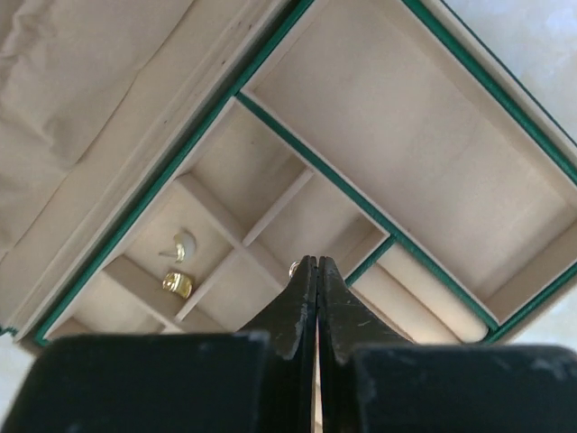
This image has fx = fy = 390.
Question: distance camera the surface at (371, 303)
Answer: 171mm

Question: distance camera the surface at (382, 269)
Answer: 167mm

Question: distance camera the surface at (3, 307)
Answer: 184mm

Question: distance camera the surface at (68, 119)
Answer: 135mm

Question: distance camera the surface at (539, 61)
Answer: 186mm

